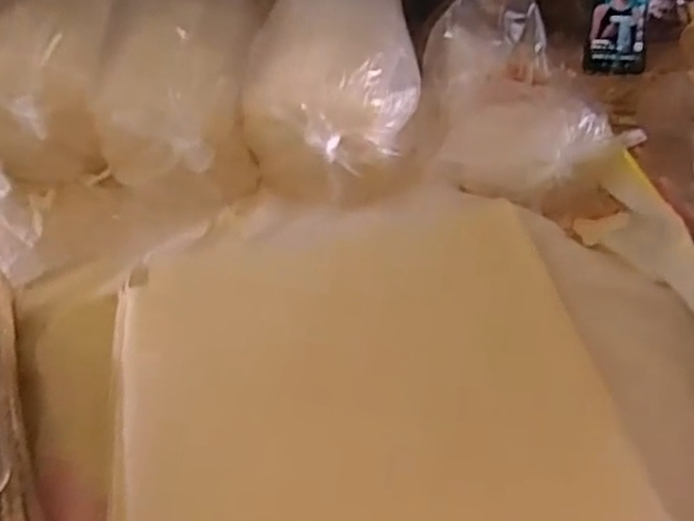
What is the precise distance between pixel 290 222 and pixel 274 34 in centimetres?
17.8

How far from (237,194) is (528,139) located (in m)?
0.283

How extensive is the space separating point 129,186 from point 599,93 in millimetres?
523

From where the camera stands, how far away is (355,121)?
64.2cm

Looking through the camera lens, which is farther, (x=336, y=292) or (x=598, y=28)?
(x=598, y=28)

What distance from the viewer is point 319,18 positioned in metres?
0.711

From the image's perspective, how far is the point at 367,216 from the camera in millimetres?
667

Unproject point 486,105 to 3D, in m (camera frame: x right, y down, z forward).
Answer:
(0.145, -0.159, 0.721)

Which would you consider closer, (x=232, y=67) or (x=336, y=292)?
(x=336, y=292)

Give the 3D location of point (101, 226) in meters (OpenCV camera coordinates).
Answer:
(-0.223, -0.029, 0.686)

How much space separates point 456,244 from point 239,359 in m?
0.214

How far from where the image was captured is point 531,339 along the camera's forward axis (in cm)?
53.1

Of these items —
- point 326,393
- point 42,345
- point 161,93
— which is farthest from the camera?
point 161,93

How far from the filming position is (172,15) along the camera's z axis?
2.322 feet

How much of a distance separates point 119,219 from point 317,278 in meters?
0.206

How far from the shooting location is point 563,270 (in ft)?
2.025

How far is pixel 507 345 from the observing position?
1.751 feet

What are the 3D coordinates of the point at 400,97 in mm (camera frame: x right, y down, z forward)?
(53, -153, 675)

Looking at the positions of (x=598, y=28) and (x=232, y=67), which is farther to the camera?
(x=598, y=28)

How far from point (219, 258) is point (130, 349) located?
12.7 cm

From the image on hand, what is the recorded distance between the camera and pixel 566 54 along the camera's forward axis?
92.8cm

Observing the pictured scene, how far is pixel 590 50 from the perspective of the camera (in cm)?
83.4

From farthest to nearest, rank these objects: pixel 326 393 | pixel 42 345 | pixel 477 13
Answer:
pixel 477 13 > pixel 42 345 > pixel 326 393
